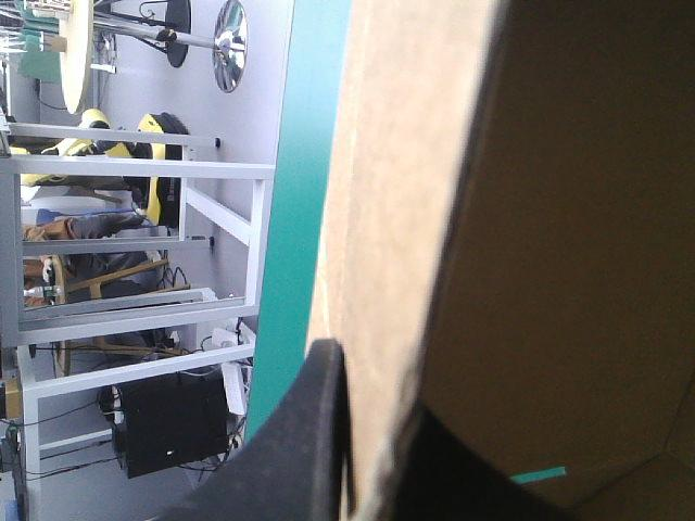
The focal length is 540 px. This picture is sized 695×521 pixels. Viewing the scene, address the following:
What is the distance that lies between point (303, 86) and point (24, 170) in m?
1.925

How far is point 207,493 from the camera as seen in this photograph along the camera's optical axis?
0.210 feet

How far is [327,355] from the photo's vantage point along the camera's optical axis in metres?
0.104

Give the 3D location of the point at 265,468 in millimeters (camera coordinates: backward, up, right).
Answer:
(-70, -30, -10)

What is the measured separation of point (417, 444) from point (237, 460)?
25mm

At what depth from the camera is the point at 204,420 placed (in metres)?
3.036

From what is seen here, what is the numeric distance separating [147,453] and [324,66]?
9.465ft

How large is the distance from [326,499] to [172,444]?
320.7 centimetres

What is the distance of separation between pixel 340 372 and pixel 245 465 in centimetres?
3.1

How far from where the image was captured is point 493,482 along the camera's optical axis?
2.57 inches

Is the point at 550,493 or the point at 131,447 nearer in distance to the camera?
the point at 550,493

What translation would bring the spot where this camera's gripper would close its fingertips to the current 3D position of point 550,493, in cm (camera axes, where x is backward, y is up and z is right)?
(-11.2, -8.0, 8.7)

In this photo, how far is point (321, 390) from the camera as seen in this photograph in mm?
91

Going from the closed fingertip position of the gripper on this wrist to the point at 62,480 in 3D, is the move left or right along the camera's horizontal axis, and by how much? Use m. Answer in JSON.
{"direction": "left", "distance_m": 1.577}

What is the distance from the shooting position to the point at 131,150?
13.893 feet

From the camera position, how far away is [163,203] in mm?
4495

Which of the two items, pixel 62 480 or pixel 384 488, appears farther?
pixel 62 480

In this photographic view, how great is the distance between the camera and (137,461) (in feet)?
9.233

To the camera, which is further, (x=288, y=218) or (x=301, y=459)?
(x=288, y=218)

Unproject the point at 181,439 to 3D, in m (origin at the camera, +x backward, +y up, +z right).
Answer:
(-2.956, -1.122, -0.882)

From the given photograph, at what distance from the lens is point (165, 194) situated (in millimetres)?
4478

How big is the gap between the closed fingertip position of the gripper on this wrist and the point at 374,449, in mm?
45

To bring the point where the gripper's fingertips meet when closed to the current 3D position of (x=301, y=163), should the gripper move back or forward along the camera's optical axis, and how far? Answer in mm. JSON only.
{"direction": "forward", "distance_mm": 408}

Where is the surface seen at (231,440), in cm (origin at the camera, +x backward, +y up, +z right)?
(-313.9, -119.9, -64.8)

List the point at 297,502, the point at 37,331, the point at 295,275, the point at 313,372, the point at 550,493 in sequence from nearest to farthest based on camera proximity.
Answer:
the point at 297,502 < the point at 313,372 < the point at 550,493 < the point at 295,275 < the point at 37,331

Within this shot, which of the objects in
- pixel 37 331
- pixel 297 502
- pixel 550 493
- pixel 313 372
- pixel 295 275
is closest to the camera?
pixel 297 502
